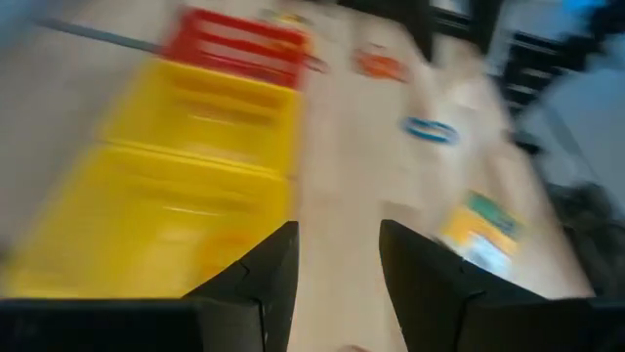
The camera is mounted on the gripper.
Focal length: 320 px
Input: how far ahead along the gripper direction is the red basket at (x=227, y=44)
(1) 34.3 cm (2) 17.8 cm (3) 66.0 cm
Output: 1
Input: Is the target, the red basket at (x=227, y=44), left or right of where the fingers are?
(1) right (2) left
Output: 2
Input: Which one, up or down in the camera frame, makes the tool point straight at the red basket at (x=227, y=44)?
(1) up (2) down
Output: 1
